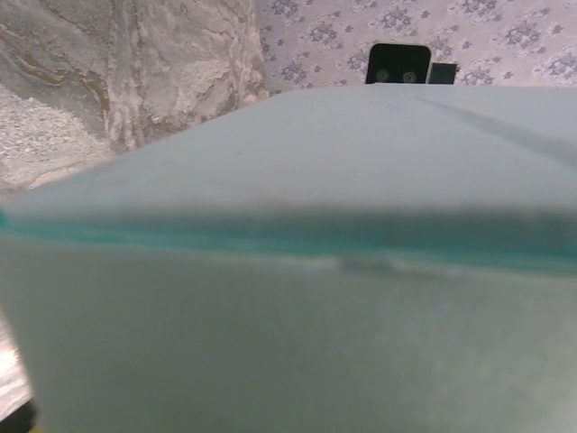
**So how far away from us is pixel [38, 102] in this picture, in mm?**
229 mm from the camera.

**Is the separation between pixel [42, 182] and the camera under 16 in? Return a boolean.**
true

